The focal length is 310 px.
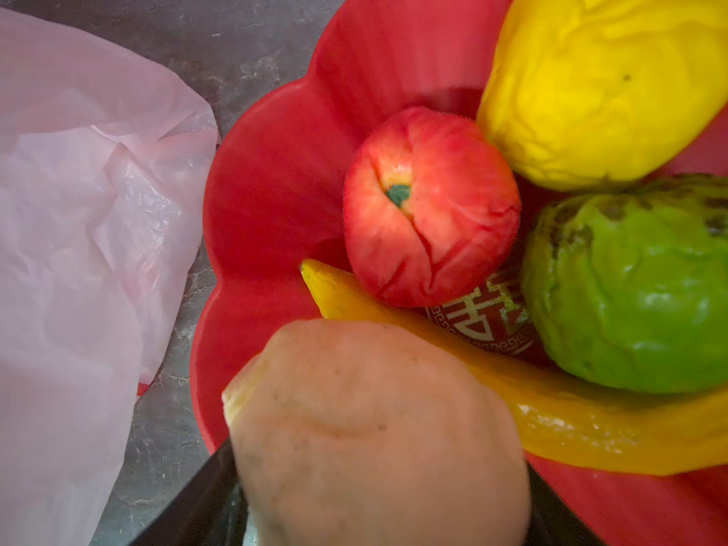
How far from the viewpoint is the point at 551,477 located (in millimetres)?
136

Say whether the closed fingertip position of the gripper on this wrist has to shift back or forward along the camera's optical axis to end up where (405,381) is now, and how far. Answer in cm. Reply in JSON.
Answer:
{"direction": "back", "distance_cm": 2.4}

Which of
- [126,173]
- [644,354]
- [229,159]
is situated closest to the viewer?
[644,354]

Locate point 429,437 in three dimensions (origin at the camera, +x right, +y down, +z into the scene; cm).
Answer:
(1.4, 3.2, 6.5)

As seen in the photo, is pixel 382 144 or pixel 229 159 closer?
pixel 382 144

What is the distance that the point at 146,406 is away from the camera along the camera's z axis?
0.616ft

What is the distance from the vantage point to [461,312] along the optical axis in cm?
15.2

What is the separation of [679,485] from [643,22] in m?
0.145

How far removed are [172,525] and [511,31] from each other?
15.3 cm

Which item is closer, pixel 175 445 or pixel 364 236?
pixel 364 236

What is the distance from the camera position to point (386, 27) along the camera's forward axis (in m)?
0.129

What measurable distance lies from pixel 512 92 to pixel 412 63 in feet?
0.197

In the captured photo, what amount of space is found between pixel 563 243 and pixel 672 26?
0.057m

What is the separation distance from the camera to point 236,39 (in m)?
0.192

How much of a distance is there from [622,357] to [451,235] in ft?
0.202

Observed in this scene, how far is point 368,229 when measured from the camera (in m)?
0.104

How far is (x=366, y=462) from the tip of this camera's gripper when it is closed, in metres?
0.035

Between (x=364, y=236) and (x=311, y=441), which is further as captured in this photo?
(x=364, y=236)

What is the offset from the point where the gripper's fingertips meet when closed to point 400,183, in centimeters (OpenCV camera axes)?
(1.4, -7.6, 0.5)

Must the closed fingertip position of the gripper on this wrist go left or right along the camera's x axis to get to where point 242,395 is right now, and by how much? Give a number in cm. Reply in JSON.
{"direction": "left", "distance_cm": 2.9}

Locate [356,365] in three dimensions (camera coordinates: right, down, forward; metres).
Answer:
(-0.002, 0.021, 0.075)

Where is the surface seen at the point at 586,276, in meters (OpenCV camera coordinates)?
(0.066, 0.001, 0.092)

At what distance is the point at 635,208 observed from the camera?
8.7cm

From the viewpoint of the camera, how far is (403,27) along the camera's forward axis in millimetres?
130

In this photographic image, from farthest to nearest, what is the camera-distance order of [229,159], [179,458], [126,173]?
1. [179,458]
2. [126,173]
3. [229,159]

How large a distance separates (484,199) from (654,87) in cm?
5.1

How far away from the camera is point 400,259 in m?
0.100
